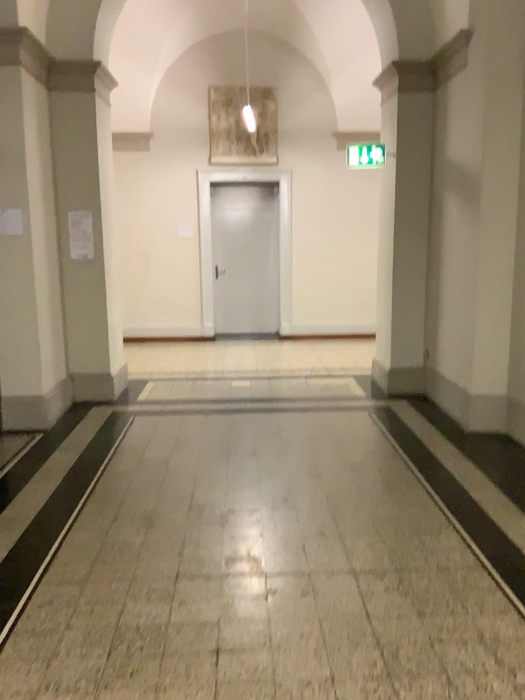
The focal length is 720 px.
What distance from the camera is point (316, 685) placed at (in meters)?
2.42

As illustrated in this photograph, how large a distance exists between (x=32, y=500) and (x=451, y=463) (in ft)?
8.37

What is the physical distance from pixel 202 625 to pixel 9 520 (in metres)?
1.54

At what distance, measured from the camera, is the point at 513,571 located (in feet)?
11.0

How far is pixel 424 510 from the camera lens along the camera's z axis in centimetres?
399

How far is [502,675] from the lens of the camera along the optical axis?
8.06 ft

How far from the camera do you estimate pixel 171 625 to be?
111 inches

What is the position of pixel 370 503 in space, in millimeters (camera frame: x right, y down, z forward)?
(617, 875, 4087)

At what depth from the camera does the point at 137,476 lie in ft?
15.0

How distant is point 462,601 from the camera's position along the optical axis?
2.99 meters

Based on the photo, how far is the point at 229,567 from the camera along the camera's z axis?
3.32 metres

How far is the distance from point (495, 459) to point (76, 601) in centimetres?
295

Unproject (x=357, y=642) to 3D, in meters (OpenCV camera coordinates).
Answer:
(0.36, 1.10, 2.68)

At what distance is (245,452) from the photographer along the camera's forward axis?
4936 mm

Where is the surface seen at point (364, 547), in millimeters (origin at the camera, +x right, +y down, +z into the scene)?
(500, 973, 3531)
